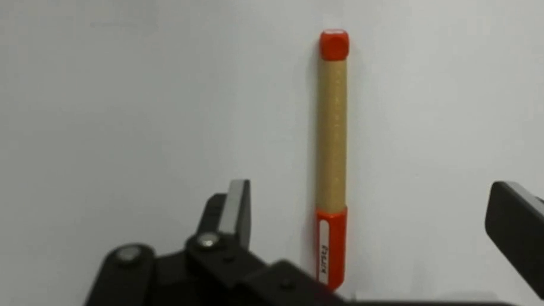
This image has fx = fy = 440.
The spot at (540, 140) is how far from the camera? 20.8cm
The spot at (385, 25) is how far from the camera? 18.5cm
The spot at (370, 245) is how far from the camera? 23.4cm
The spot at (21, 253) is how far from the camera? 23.8cm
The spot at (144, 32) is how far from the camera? 18.8cm
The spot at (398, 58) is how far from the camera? 19.1cm
